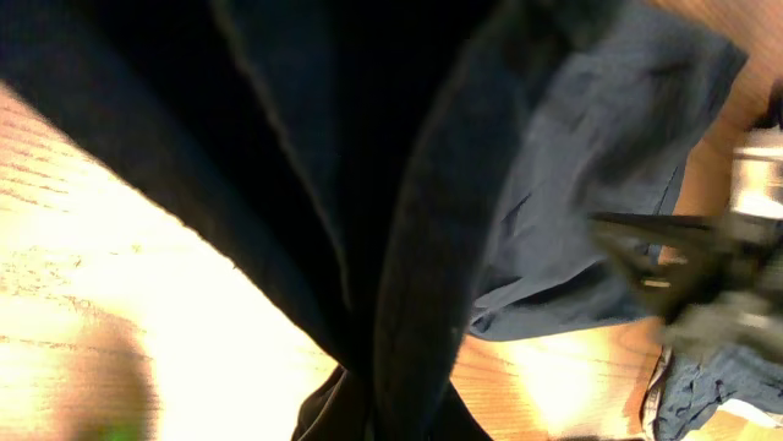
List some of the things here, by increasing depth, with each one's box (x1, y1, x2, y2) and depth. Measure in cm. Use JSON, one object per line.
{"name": "dark denim cloth", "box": [0, 0, 744, 439], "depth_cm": 25.9}
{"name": "dark denim cloth", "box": [655, 347, 783, 441], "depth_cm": 53.2}

